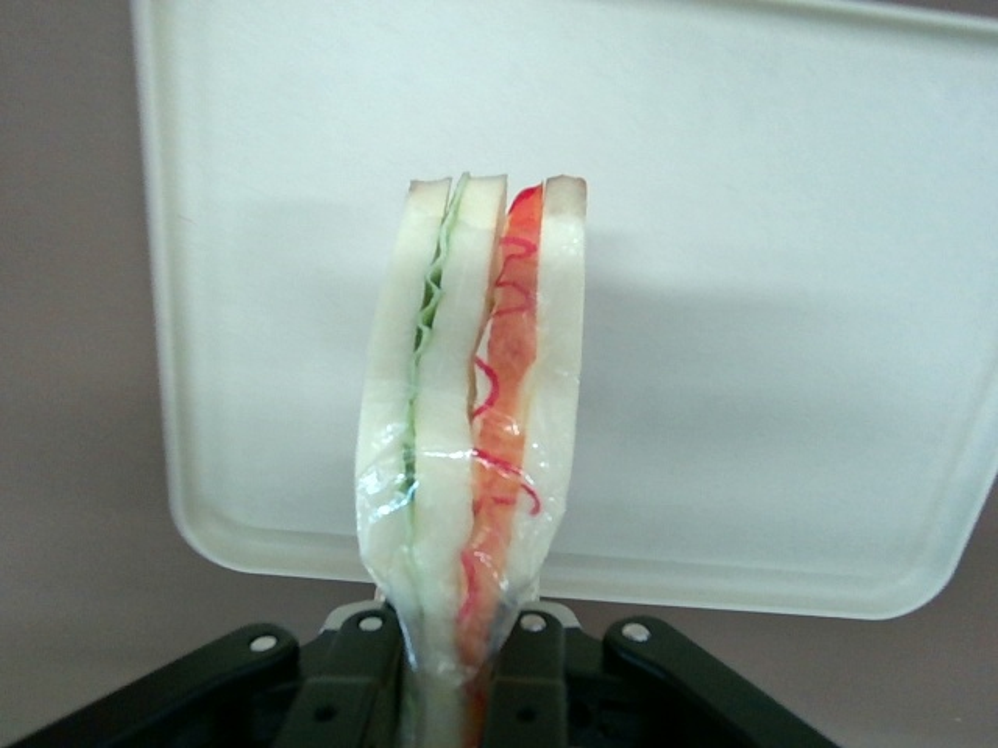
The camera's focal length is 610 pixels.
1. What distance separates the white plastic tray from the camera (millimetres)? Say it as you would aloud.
two hundred seventy-five millimetres
